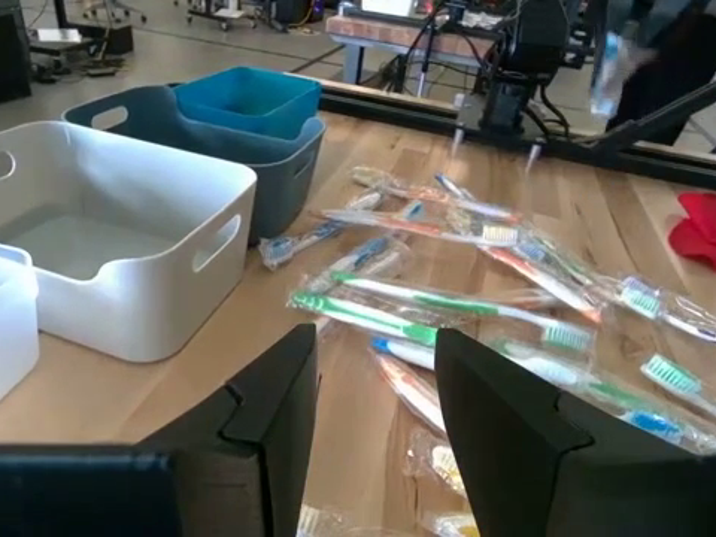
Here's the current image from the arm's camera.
Compute the displacement from the fingertips to the toothbrush located at (677, 381) in the end-effector frame.
A) left: 0.216 meters, down: 0.119 meters, forward: 0.177 meters
B) right: 0.216 meters, down: 0.119 meters, forward: 0.177 meters
C) left: 0.216 meters, up: 0.119 meters, forward: 0.177 meters
D) right: 0.216 meters, up: 0.119 meters, forward: 0.177 meters
Answer: B)
How far ahead of the fingertips is the white bin located at (124, 209), measured along the gripper's pointing direction?
A) 0.436 meters
B) 0.917 meters
C) 0.632 meters
D) 0.300 meters
Answer: D)
Give me the side offset to the white bin located at (124, 209), measured from the fingertips.
A) left: 0.187 meters
B) right: 0.187 meters
Answer: A)
